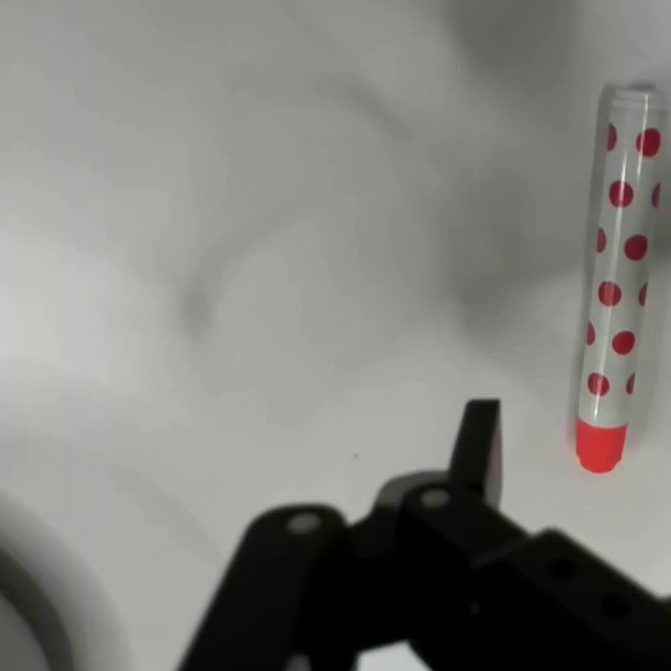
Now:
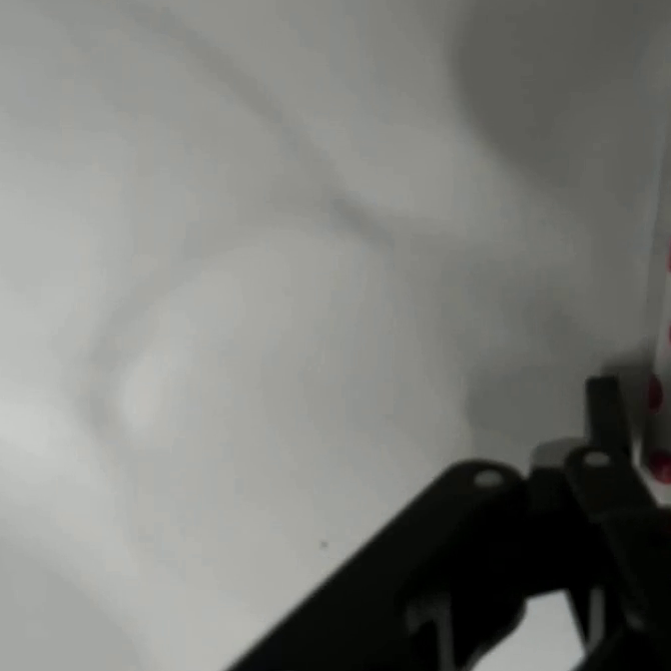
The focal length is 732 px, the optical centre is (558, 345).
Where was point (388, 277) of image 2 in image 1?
[406, 261]
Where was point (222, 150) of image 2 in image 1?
[291, 176]
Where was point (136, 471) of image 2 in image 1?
[220, 406]
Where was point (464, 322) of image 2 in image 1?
[459, 290]
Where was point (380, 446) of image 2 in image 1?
[400, 381]
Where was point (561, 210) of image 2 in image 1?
[524, 213]
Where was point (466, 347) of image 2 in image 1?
[460, 308]
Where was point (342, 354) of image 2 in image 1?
[373, 316]
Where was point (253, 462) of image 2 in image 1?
[307, 396]
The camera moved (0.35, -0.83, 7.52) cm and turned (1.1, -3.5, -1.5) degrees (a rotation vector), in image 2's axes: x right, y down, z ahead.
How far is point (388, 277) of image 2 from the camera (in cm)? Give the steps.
In image 1: (406, 261)
Lens distortion: small
Without the rotation = (406, 261) rotated by (-1.1, 3.5, 1.5) degrees = (454, 273)
Disparity in x = 454 - 388 = 66 px
Pixels from centre = 454 - 558 = -104 px
Depth = (focal length * move right - pixels from centre * move ahead) / disparity = (732 * 0.35 - (-104) * 7.52) / 66 = (256.2 - (-782.08)) / 66 = 1038.28 / 66 = 15.7 cm
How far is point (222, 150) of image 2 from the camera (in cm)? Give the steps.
In image 1: (291, 176)
Lens distortion: small
Without the rotation = (291, 176) rotated by (-1.1, 3.5, 1.5) degrees = (346, 188)
Disparity in x = 346 - 222 = 124 px
Pixels from centre = 346 - 558 = -212 px
Depth = (focal length * move right - pixels from centre * move ahead) / disparity = (732 * 0.35 - (-212) * 7.52) / 124 = (256.2 - (-1594.24)) / 124 = 1850.44 / 124 = 14.9 cm
